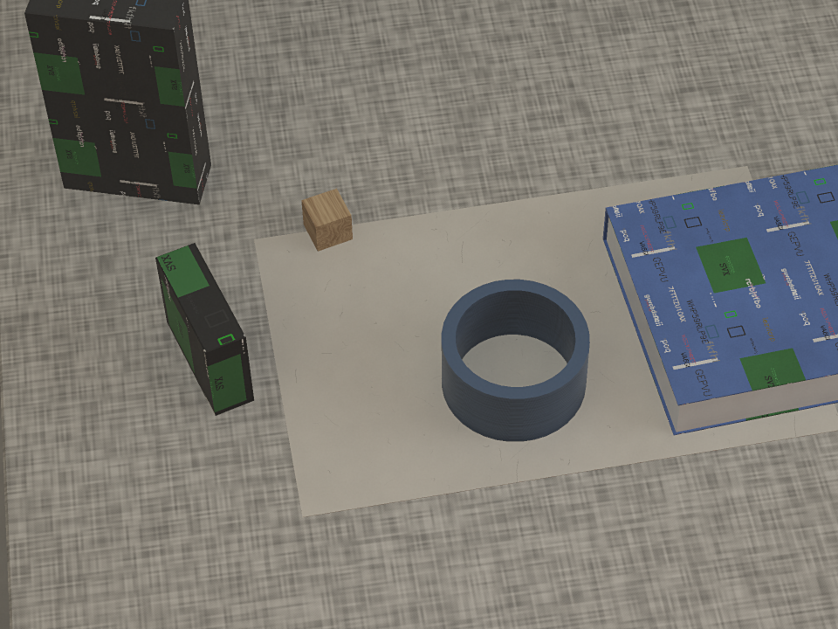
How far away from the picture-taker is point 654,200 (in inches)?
55.95

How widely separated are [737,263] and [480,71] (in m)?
0.267

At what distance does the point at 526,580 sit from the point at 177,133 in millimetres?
383

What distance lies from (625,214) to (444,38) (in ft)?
0.769

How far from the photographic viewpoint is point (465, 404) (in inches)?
52.57

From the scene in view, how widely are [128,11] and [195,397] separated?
0.823ft

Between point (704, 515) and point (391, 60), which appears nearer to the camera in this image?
point (704, 515)

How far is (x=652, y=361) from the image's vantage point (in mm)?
1376

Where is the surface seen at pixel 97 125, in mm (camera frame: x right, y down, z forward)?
(-216, -127, 1419)

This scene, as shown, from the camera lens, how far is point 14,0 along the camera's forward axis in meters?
1.593

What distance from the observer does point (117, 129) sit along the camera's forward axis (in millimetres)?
1419

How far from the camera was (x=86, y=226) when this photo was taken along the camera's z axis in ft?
4.787

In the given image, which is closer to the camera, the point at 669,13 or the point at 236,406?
the point at 236,406

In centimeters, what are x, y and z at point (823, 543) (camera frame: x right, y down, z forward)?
(24.9, 14.1, 130.0)

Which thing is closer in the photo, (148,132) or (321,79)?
(148,132)

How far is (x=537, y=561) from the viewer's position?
1.295 meters

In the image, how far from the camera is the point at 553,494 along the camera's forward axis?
132.4 centimetres

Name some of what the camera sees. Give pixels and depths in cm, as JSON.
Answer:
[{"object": "cube", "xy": [326, 219], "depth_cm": 142.6}]
